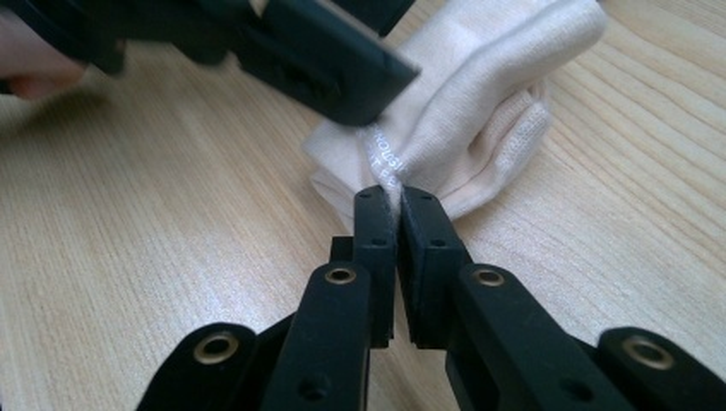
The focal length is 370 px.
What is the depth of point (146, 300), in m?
0.12
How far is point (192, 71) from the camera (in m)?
0.16
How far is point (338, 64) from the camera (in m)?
0.08
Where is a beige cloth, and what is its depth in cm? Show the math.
Pixel: (449, 142)
Edges: (403, 44), (523, 167)
Size in pixels = √((523 - 403)² + (167 - 44)²) = 172 px
Actual size ≈ 4.6 cm
Distance from the camera = focal length × actual size / size in pixels = 370 × 4.6 / 172 = 9.9 cm
